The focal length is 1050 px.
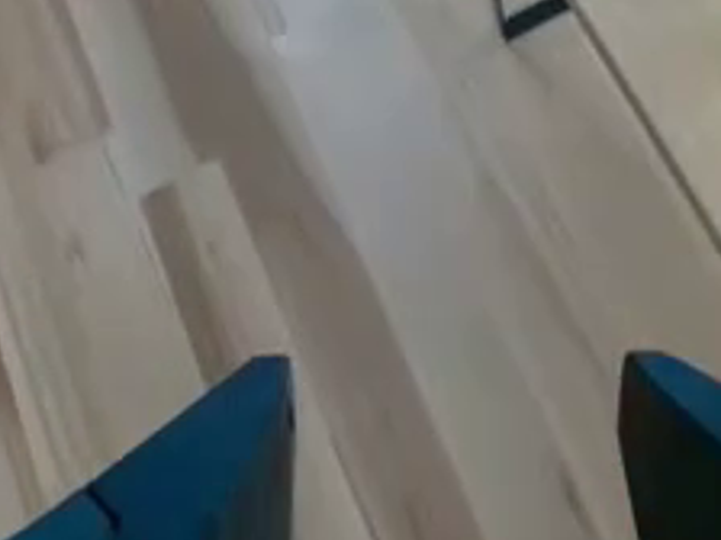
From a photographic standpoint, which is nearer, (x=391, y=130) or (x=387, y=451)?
(x=387, y=451)

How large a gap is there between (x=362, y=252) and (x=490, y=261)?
0.059 metres

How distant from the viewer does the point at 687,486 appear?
8.8 cm

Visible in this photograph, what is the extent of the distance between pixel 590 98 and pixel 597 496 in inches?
6.97

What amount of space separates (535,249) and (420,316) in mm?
59

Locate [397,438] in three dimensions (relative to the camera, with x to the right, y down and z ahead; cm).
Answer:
(1.6, 7.2, 45.2)

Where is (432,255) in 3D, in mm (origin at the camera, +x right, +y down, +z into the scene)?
(33, -7, 469)

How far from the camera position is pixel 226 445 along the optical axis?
83mm

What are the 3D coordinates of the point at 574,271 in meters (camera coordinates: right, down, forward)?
(0.094, 0.000, 0.455)

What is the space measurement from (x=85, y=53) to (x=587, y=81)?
0.830 ft

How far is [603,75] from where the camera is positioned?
47.4 centimetres

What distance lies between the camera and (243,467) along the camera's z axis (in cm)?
7.9

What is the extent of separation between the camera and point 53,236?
508 millimetres

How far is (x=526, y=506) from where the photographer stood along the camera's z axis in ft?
1.429

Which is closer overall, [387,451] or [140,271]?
[387,451]

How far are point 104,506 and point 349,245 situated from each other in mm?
406

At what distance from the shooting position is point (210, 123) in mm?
506

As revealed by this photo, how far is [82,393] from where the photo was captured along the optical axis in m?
0.485

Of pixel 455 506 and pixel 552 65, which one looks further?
pixel 552 65

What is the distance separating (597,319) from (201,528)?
395 mm

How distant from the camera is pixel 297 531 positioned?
17.74 inches
